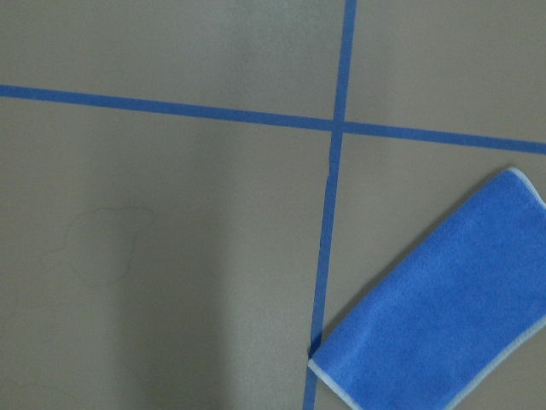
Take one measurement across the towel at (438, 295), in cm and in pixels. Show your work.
Physical size ≈ 12.8 cm
Edge pixels: (405, 258), (499, 362)
Apparent size = sqrt((499 - 405)^2 + (362 - 258)^2) = 140 px
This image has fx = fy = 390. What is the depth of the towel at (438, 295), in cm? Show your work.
Distance from the camera = focal length * physical size / apparent size = 390 * 12.8 / 140 = 35.7 cm
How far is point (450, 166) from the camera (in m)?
0.352
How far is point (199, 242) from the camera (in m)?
0.348
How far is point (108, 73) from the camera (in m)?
0.345
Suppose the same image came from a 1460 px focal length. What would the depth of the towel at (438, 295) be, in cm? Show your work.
Distance from the camera = focal length * physical size / apparent size = 1460 * 12.8 / 140 = 133.5 cm
